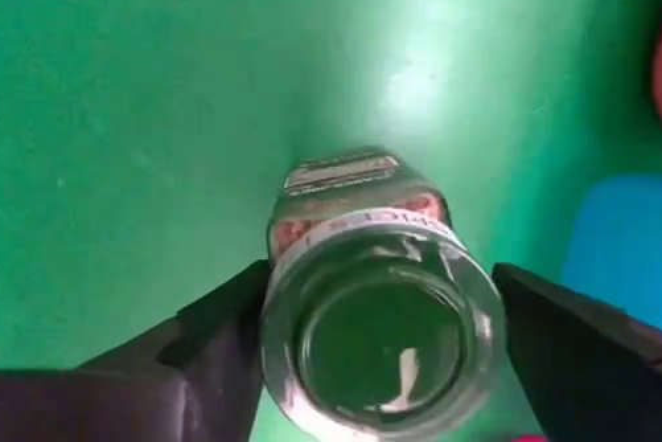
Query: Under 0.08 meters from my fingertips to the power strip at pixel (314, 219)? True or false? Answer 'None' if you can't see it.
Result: None
Query: Where in the image can you see the little green jar? Answer 'None' if you can't see it.
Result: (379, 323)
